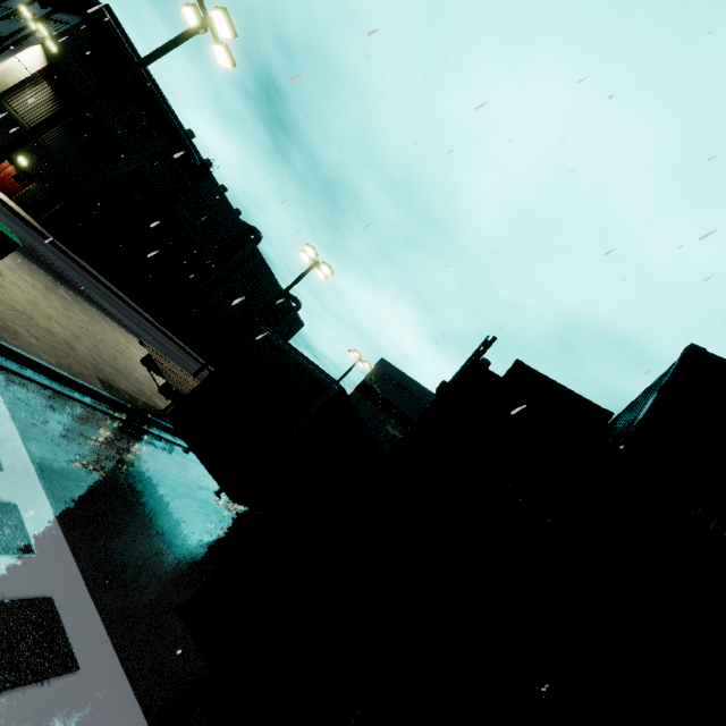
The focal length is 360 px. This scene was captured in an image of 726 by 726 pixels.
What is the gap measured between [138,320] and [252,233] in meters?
19.1

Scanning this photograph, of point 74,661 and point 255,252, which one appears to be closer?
point 74,661

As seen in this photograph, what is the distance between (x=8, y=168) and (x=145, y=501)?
3474cm

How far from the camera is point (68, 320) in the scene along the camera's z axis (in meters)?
12.2

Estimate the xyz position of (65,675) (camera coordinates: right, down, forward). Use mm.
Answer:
(-2669, 2801, 3254)

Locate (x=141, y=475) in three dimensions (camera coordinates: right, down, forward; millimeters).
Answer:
(-4675, 2379, 7652)

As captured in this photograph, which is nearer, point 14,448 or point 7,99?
point 14,448

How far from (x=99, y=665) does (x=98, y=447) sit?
4.70 metres

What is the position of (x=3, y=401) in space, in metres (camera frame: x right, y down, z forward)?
(-5.93, 0.63, 6.00)

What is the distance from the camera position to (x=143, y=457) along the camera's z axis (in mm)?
8500

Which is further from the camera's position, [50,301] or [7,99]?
[7,99]

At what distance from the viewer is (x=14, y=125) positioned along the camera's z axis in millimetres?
26156

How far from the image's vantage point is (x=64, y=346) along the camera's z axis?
31.8ft

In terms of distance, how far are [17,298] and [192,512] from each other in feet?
25.7

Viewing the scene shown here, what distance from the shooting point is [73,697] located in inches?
124

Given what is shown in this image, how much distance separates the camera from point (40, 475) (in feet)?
17.0

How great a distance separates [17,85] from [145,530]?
35.7 meters

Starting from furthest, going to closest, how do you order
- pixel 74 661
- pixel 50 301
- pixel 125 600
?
pixel 50 301 → pixel 125 600 → pixel 74 661

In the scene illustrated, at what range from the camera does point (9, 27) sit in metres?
30.7

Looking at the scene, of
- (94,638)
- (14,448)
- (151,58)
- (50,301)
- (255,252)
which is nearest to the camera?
(94,638)

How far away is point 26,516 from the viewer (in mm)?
4387

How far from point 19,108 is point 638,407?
40079 millimetres

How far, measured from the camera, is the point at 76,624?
3.74 metres
